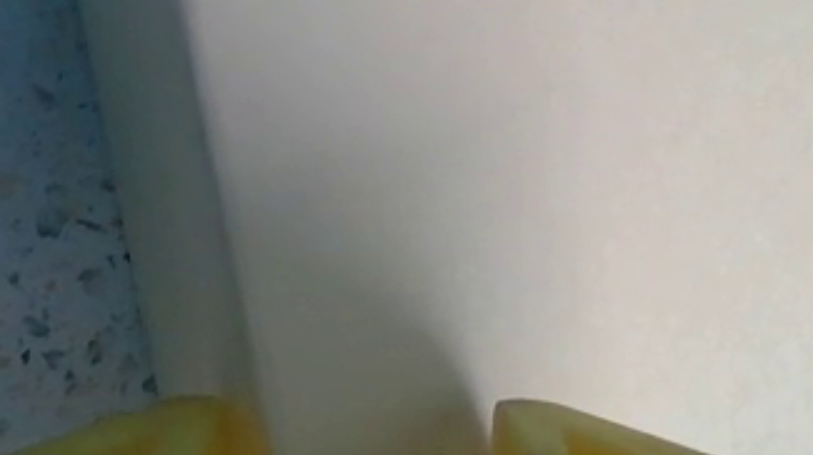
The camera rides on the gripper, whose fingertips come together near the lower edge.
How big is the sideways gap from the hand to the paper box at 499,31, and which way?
1.3 cm to the right to line up with the paper box at 499,31.
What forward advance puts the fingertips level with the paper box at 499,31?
About 2.0 cm, forward only.
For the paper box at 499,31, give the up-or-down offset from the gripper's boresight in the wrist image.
Roughly 3.5 cm up.
